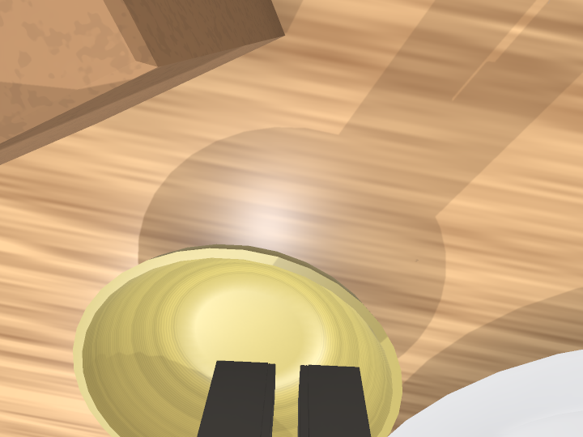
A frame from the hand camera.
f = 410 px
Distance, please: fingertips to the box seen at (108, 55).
I estimate 10.3 cm.
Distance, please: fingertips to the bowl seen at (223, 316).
I estimate 4.9 cm.
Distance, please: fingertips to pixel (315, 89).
I estimate 8.3 cm.
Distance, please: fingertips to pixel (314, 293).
I estimate 3.6 cm.
